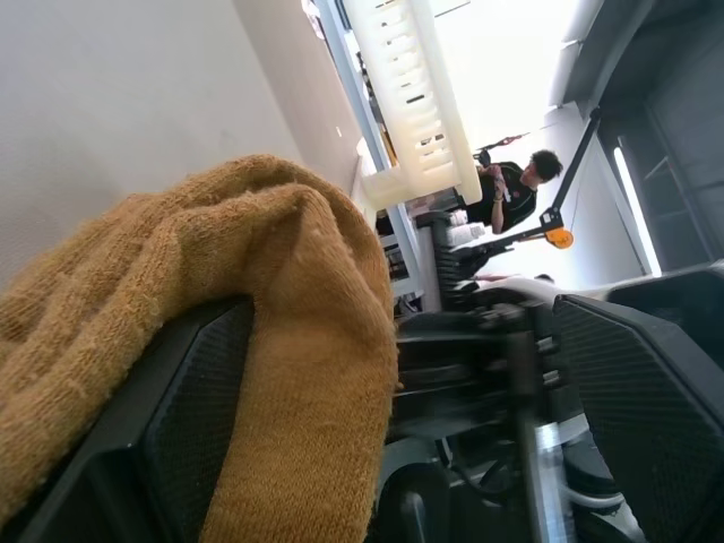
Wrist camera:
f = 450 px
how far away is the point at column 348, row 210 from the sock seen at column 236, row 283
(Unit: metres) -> 0.033 metres
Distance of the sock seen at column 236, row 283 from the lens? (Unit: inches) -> 3.6 inches
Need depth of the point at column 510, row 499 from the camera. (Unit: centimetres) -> 13.5 centimetres
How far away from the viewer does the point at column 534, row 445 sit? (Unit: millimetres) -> 135 millimetres
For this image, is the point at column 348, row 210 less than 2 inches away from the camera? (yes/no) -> No
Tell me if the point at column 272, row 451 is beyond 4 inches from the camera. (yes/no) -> No
